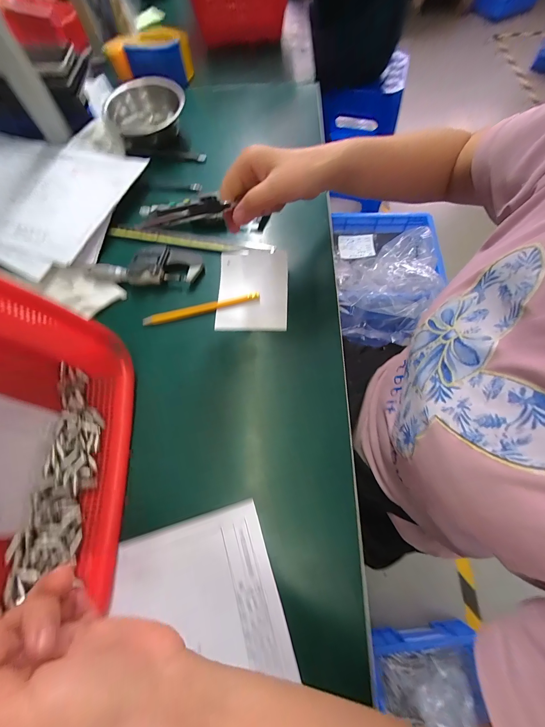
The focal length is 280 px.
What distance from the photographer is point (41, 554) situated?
0.825 ft

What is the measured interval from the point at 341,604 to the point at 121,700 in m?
0.208

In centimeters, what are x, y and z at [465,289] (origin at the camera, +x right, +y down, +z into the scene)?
(16.1, -6.2, 23.5)

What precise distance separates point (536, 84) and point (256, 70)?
177.1 cm

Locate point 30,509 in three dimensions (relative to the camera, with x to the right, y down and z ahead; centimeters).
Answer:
(-22.4, 13.5, 26.1)

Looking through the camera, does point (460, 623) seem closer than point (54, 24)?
No

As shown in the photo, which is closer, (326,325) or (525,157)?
(525,157)

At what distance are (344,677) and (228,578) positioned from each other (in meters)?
0.117

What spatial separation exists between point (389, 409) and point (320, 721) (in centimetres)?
24.4

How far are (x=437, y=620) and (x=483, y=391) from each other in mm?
968

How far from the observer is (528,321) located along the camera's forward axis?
0.181 metres

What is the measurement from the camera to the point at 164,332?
14.07 inches

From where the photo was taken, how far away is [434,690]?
660 millimetres

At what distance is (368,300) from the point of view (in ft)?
2.326

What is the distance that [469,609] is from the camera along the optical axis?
2.548 ft

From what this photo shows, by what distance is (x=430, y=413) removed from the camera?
216mm

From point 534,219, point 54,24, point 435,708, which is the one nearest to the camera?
point 534,219

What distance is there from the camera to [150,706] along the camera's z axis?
0.423 ft

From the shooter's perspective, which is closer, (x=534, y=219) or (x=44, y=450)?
(x=534, y=219)

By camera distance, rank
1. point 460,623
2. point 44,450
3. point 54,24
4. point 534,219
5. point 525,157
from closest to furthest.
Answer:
1. point 534,219
2. point 525,157
3. point 44,450
4. point 54,24
5. point 460,623

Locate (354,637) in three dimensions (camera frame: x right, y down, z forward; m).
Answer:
(0.071, 0.239, 0.245)

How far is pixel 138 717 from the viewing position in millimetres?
125

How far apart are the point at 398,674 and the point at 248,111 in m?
1.326
